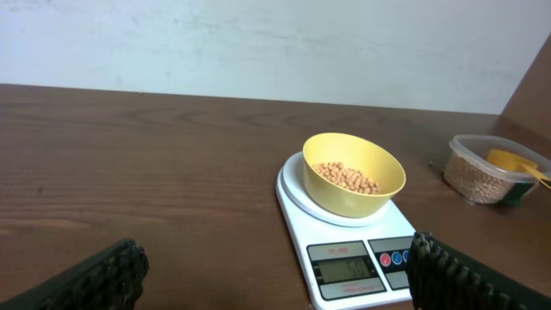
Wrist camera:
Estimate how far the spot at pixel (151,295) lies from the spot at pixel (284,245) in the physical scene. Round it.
Around 0.14 meters, point to point.
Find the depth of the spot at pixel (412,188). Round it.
0.45 meters, roughly.
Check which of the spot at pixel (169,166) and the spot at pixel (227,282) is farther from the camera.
The spot at pixel (169,166) is further.
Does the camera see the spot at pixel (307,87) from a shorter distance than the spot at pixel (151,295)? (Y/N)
N
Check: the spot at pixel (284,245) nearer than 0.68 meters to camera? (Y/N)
Y
